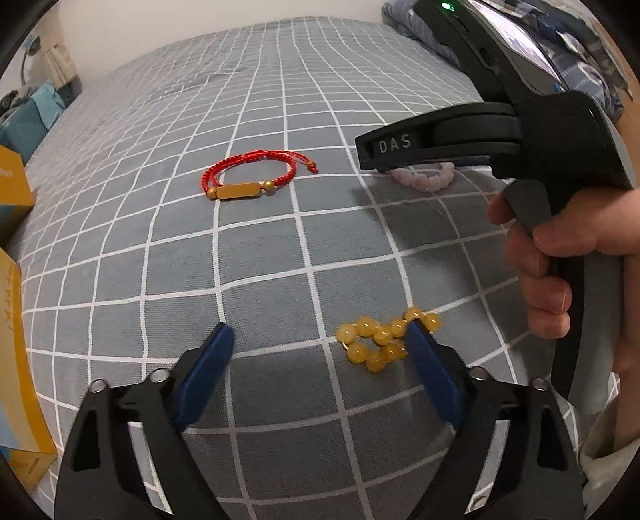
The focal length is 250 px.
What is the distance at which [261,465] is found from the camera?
0.078 meters

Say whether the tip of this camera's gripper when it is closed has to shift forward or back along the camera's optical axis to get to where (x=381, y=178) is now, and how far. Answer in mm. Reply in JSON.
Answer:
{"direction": "forward", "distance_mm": 35}

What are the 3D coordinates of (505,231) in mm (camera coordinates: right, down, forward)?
(141, -24, 146)

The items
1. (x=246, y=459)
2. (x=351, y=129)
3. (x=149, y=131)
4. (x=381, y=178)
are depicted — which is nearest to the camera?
(x=246, y=459)

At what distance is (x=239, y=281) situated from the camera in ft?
0.403

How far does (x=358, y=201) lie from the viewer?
153 mm

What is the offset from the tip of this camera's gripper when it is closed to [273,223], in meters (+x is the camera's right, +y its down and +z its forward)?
(-0.026, -0.058, 0.011)

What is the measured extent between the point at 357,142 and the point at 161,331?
14.6cm

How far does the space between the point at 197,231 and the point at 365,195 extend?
0.109 meters

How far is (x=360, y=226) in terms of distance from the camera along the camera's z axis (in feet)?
0.466

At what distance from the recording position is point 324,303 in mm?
119

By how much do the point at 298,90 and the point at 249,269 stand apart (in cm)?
28.4

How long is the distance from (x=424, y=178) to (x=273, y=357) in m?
0.156

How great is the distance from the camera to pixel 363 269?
0.128 metres

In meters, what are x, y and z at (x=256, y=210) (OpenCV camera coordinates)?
(-0.039, -0.033, 0.146)

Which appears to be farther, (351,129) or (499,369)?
(351,129)

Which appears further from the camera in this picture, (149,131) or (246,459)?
(149,131)

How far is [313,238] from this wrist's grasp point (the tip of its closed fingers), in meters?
0.049

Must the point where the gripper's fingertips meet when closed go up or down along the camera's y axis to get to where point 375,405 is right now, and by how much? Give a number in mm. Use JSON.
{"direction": "down", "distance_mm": 28}

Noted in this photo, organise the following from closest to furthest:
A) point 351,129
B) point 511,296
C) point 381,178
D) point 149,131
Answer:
point 511,296 < point 381,178 < point 351,129 < point 149,131

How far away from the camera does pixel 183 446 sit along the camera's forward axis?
4.1 centimetres

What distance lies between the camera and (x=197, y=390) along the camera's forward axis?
70mm

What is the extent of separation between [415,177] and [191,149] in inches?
7.89

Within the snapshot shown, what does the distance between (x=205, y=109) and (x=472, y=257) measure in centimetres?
34.4

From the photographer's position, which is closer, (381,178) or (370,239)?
(370,239)

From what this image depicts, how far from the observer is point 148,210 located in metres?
0.151

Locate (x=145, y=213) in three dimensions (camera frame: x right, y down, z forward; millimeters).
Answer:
(-130, -38, 150)
